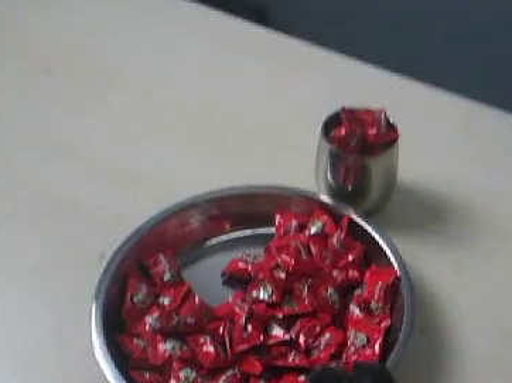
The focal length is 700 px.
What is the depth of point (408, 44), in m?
1.089
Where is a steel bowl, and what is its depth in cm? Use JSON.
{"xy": [204, 219], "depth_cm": 58.5}
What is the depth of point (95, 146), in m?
0.672
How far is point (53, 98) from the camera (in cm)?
71.9
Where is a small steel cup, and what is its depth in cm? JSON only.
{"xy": [357, 174], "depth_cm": 57.8}
